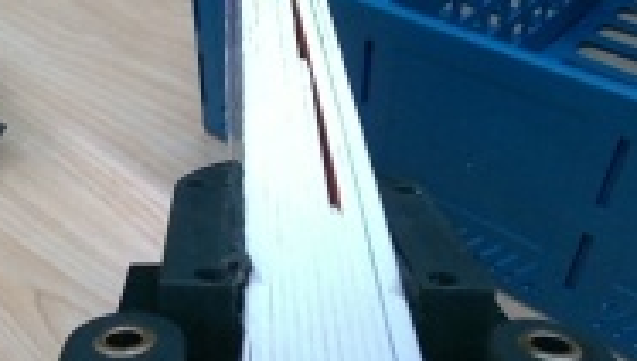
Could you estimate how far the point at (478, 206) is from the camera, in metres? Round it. The camera is 0.25 m from the point at (478, 206).
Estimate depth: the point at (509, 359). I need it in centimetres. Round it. It's about 7 cm away.
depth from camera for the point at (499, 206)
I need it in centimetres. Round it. 25 cm, roughly.
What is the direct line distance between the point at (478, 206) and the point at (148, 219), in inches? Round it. Around 5 in, point to point.
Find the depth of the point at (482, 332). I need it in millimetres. Roughly 81 mm.
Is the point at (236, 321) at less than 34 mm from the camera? Nope
